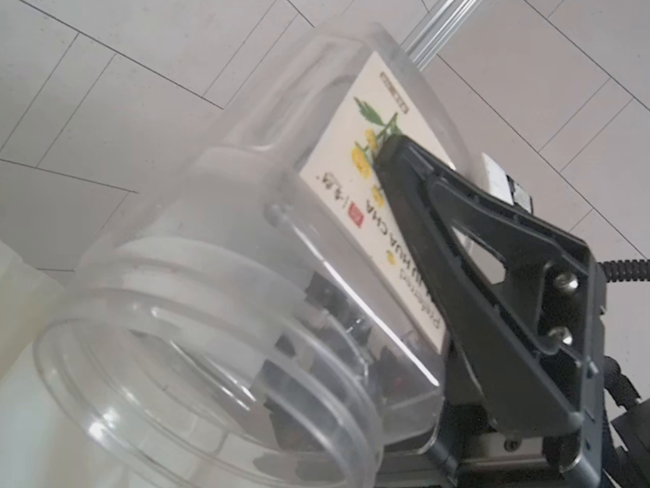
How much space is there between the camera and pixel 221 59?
546 millimetres

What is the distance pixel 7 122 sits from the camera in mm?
455

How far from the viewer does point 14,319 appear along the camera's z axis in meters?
0.232

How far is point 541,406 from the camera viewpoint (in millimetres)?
152

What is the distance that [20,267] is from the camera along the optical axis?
0.785ft

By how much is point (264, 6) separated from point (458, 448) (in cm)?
47.0

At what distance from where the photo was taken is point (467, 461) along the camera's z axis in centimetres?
17.0

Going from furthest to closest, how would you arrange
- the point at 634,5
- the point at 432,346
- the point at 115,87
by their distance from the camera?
the point at 634,5 → the point at 115,87 → the point at 432,346

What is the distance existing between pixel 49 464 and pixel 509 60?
670mm

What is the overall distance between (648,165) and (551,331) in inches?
22.18

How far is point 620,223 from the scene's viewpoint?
623mm

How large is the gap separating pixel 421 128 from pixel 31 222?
49.5 cm

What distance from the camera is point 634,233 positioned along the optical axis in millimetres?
615

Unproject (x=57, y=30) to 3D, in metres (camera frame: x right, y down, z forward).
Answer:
(-0.206, -0.155, 0.425)

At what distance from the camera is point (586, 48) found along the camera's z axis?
650 millimetres

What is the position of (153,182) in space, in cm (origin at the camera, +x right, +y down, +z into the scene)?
(-19.5, -6.6, 61.9)

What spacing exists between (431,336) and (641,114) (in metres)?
0.617

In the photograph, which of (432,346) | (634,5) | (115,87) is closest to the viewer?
(432,346)

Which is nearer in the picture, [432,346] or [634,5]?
[432,346]

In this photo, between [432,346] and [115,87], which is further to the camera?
[115,87]

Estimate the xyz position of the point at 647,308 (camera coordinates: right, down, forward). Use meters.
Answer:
(0.392, 0.074, 0.606)

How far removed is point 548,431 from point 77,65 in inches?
17.76
